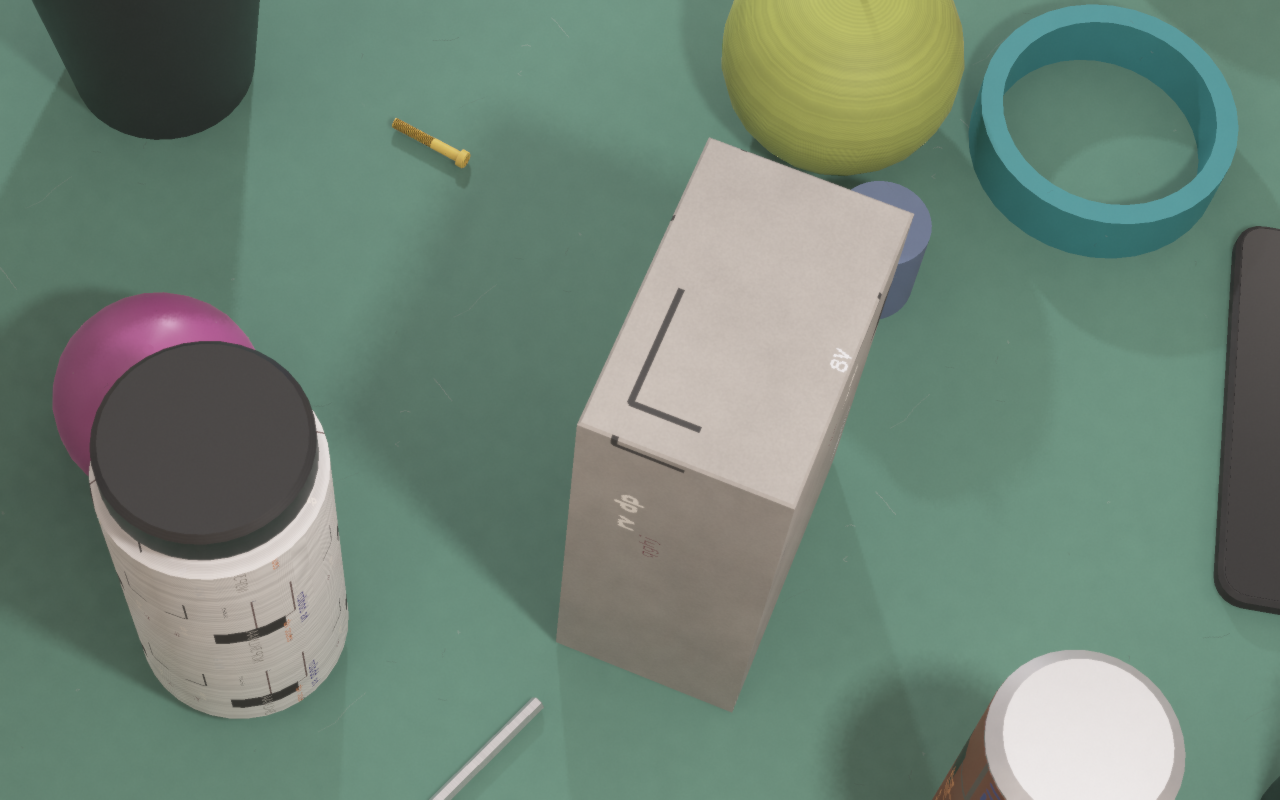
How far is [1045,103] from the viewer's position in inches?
34.41

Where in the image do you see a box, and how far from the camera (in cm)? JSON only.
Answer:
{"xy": [721, 419], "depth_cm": 62.7}

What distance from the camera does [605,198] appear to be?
2.770ft

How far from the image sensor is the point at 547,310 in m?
0.823

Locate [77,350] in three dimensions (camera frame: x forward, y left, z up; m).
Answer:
(0.742, 0.173, 0.015)

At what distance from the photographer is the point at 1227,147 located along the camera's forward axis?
0.842 meters

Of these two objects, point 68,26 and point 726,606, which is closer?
point 726,606

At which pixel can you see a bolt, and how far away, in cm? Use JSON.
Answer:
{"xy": [433, 143], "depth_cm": 84.4}

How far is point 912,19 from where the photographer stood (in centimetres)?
79.7

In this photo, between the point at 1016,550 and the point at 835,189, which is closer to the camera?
the point at 835,189

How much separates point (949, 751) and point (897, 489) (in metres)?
0.091

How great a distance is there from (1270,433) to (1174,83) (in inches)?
5.55

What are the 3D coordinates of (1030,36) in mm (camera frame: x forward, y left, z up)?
(857, -139, 129)

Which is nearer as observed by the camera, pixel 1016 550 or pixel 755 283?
pixel 755 283

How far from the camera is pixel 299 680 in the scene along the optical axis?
0.735 meters

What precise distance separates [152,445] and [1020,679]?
0.778 ft

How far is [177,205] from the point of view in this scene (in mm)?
832

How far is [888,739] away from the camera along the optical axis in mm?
763

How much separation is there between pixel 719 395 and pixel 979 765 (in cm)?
11.9
